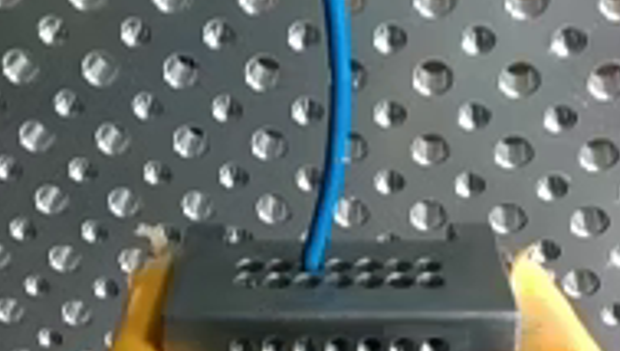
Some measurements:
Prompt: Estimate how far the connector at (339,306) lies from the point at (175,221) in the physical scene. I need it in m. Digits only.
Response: 0.152

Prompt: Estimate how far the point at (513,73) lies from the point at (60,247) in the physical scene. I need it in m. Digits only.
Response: 0.132

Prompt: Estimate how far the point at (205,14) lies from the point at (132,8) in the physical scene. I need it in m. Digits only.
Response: 0.017

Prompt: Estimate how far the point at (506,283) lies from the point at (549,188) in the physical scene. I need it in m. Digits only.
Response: 0.133

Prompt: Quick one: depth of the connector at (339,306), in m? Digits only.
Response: 0.117

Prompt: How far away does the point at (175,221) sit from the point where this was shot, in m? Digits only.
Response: 0.264

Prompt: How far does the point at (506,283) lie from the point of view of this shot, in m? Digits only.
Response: 0.119

